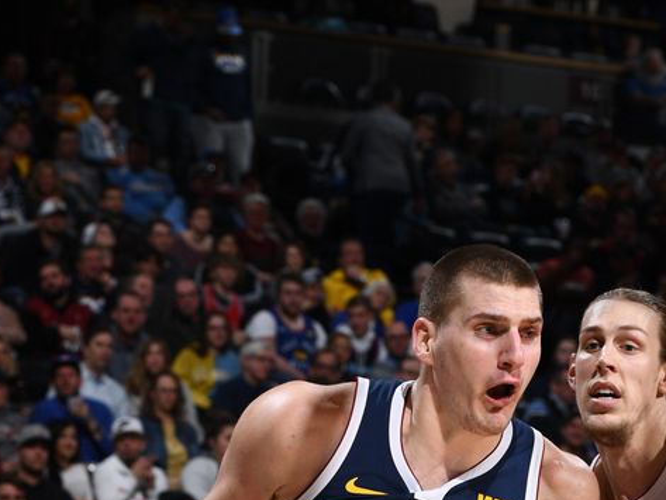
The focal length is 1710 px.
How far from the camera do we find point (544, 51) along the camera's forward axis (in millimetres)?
18667

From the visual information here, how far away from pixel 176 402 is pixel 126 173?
334cm

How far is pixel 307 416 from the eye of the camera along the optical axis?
172 inches

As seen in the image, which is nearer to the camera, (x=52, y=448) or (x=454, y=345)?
(x=454, y=345)

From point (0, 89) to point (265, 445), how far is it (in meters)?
11.2

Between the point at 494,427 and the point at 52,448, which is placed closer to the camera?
the point at 494,427

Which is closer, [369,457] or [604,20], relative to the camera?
[369,457]

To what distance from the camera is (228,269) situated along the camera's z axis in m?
12.7

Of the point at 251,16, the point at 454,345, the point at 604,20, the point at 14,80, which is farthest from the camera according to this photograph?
the point at 604,20

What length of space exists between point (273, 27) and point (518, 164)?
2.80 meters

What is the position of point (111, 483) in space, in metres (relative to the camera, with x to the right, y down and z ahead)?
(-1.33, 1.41, 10.32)

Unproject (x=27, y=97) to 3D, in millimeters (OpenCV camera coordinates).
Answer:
(-2639, -1314, 14822)

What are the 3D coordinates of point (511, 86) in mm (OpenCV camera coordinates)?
(1871, -1709, 17834)

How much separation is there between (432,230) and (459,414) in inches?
424

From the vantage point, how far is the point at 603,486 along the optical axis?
498cm

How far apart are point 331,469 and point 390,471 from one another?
155mm

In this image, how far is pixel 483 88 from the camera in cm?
1772

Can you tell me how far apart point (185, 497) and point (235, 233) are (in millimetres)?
3883

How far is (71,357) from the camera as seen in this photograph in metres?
11.0

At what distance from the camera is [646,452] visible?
484 cm

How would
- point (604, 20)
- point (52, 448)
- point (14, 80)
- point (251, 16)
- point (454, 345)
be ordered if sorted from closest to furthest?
point (454, 345), point (52, 448), point (14, 80), point (251, 16), point (604, 20)

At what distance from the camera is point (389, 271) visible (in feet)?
48.8

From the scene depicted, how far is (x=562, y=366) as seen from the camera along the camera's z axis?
1254 cm
